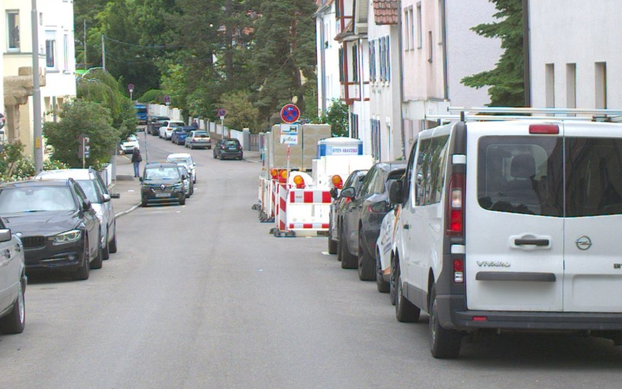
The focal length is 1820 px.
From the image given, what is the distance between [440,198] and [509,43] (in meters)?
30.8

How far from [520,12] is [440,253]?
2363 centimetres

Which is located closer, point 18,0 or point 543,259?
point 543,259

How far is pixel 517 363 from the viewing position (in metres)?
14.9

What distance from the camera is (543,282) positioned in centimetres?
1411

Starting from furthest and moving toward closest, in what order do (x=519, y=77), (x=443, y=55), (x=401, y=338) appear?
(x=443, y=55), (x=519, y=77), (x=401, y=338)

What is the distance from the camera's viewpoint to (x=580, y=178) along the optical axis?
14.2 meters

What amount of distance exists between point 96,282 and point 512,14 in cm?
2311

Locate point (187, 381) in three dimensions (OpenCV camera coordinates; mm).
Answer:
(-912, 1378, 13455)

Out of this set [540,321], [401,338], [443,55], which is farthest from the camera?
[443,55]

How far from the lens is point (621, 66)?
87.7ft

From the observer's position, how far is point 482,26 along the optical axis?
4609 centimetres

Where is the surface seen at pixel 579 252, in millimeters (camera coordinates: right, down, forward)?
(2082, 449, 14170)

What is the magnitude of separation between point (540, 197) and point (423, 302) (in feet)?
13.4

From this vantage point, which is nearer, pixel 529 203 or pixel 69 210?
pixel 529 203

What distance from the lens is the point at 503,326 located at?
1412cm

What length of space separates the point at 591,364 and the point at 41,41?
4997cm

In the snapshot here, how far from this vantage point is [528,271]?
14.2m

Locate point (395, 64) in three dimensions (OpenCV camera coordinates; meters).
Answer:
(3.22, -4.87, 68.95)

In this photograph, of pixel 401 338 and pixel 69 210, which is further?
pixel 69 210

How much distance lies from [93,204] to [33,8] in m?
37.5

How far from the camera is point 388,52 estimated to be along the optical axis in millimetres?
69294

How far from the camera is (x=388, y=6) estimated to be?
69662mm
